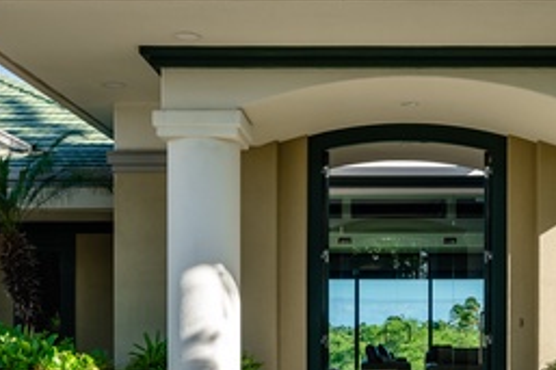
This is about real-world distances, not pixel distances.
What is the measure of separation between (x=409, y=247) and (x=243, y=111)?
25.2 feet

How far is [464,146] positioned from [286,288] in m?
2.65

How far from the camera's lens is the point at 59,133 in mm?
16200

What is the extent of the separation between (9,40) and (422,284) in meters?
9.31

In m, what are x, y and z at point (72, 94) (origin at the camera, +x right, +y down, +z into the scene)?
(-2.31, -1.03, 12.08)

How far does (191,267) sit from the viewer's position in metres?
9.68

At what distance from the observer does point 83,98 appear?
40.3 feet

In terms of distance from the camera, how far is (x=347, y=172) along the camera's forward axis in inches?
619

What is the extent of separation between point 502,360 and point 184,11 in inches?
217

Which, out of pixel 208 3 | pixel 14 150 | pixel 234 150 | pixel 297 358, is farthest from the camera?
pixel 14 150

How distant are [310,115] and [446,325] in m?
7.39

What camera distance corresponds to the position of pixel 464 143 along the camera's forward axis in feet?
38.8

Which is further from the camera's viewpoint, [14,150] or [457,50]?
[14,150]

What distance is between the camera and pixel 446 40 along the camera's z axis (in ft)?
30.4

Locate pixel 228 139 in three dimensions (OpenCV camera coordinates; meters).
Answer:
(-0.46, -0.43, 9.82)

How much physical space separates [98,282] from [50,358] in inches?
203

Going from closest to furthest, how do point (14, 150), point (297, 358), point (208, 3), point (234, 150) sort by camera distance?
point (208, 3)
point (234, 150)
point (297, 358)
point (14, 150)

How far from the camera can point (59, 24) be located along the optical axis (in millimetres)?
9227

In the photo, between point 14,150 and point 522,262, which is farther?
point 14,150

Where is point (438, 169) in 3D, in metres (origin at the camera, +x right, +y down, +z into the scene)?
(2.43, -0.23, 15.46)

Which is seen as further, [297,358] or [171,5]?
[297,358]

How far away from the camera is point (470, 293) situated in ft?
55.6

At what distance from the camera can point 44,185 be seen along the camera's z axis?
1365cm
